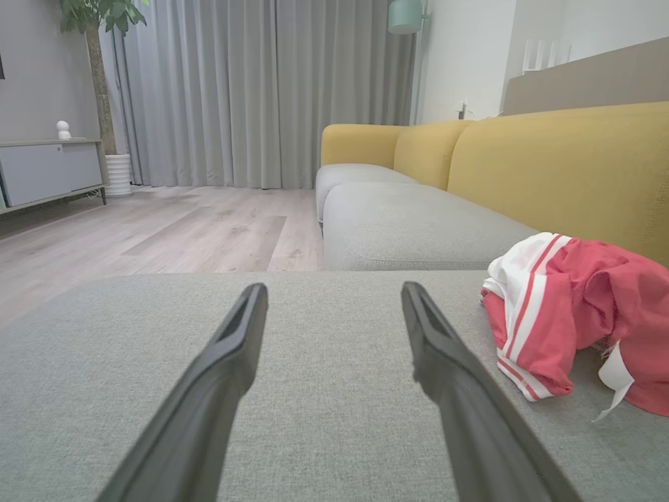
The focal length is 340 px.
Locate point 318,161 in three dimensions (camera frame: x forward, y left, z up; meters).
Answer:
(3.767, 0.171, 0.979)

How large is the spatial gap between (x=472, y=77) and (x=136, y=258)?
221.5 centimetres

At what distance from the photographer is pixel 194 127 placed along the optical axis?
359.6 centimetres

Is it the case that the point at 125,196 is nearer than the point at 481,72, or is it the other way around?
the point at 481,72

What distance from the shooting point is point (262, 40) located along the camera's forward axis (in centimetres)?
337.7

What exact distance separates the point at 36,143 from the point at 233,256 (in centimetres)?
147.2

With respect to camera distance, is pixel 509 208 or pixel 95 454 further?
pixel 509 208

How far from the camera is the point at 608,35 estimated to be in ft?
4.815

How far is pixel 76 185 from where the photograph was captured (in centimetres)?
233.0

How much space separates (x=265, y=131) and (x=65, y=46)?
1769 mm

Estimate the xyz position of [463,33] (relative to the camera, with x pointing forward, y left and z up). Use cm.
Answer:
(232.8, -87.6, 147.3)

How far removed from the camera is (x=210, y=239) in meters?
1.913

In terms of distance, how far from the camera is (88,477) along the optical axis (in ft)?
0.620

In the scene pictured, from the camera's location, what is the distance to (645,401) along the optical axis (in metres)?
0.245

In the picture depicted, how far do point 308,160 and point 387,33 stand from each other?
1468 mm

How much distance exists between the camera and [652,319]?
241 millimetres

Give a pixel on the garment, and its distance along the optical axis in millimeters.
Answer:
(611, 321), 255 millimeters

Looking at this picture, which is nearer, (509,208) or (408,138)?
(509,208)
